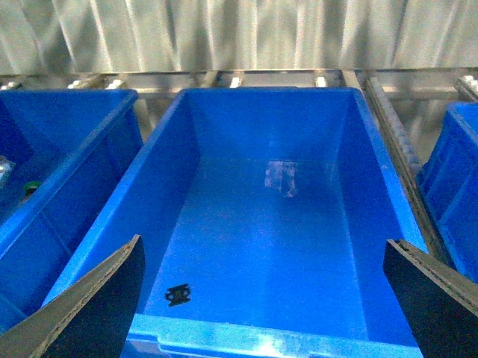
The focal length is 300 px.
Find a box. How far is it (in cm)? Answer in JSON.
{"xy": [269, 224], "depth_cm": 56.0}
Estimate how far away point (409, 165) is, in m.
0.605
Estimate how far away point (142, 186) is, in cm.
43.3
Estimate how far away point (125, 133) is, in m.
0.592
